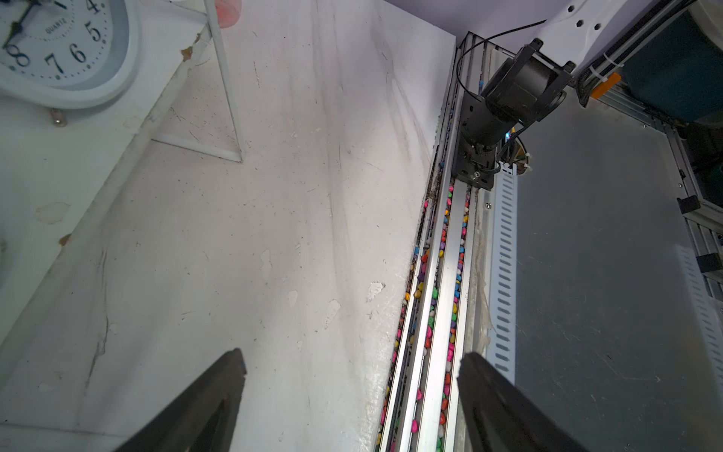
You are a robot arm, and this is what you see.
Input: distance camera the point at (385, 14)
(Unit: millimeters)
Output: 550
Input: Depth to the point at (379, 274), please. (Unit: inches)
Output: 12.7
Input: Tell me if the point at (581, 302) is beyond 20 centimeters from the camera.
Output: yes
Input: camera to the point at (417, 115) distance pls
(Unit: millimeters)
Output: 453
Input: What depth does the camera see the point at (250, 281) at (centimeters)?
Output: 28.2
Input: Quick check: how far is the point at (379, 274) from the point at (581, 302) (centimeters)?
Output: 31.4
